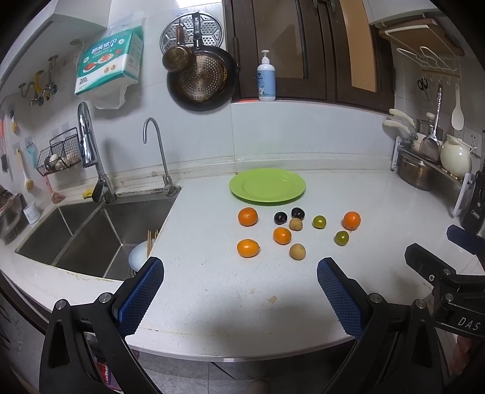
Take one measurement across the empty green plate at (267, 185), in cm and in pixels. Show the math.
Physical span: about 21.5 cm
Edge pixels: (229, 186), (306, 186)
Span in pixels = 306 - 229 = 77 px
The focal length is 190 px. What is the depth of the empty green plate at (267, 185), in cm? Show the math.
Depth = focal length * physical span / span in pixels = 190 * 21.5 / 77 = 53.1 cm
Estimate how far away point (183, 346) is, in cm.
18.0
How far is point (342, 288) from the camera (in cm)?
7.3
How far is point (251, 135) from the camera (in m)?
0.59
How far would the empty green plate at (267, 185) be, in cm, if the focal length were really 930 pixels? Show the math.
Depth = focal length * physical span / span in pixels = 930 * 21.5 / 77 = 259.7 cm
